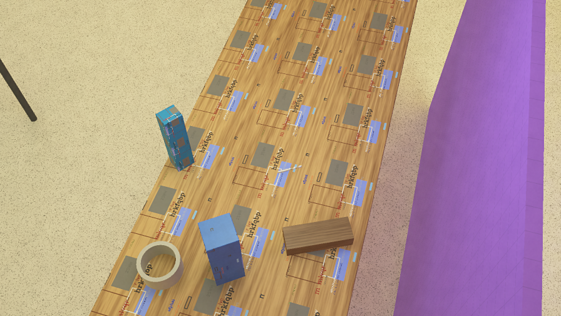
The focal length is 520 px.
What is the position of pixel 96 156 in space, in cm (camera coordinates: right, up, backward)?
(-75.2, 0.6, -214.7)

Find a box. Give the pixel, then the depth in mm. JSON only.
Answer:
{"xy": [222, 248], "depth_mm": 1019}

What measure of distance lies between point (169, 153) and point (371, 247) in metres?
0.925

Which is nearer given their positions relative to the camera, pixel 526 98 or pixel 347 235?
pixel 526 98

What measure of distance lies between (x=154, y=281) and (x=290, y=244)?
0.305 metres

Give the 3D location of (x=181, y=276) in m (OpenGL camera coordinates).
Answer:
(-0.221, -0.264, -1.166)

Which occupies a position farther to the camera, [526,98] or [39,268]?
[39,268]

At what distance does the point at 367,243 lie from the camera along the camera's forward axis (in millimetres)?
1914

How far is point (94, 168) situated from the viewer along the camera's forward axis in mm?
2114

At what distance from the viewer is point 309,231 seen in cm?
119.0

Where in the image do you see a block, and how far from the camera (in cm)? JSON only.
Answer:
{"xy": [317, 236], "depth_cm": 118.3}

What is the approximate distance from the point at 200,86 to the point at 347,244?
1.370 m

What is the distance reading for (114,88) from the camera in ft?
7.739

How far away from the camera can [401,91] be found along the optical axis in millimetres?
2329

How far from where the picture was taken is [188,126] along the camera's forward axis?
1.407m

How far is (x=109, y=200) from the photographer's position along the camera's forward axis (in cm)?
202.9

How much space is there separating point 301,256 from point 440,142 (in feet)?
2.143

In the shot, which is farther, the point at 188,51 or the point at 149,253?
the point at 188,51

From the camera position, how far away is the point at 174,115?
1183 millimetres
